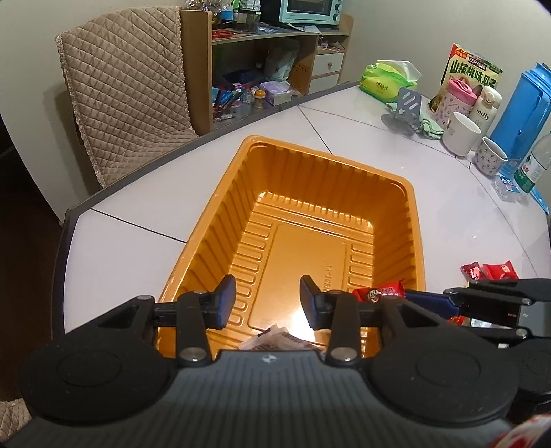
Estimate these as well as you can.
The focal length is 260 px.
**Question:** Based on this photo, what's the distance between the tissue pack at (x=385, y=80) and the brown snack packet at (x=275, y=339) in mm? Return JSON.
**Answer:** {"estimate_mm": 659}

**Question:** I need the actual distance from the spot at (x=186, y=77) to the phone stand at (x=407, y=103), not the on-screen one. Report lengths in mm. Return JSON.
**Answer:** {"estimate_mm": 770}

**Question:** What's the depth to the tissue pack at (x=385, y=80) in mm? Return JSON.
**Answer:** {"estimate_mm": 559}

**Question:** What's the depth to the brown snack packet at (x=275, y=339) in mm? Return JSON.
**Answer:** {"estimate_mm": 207}

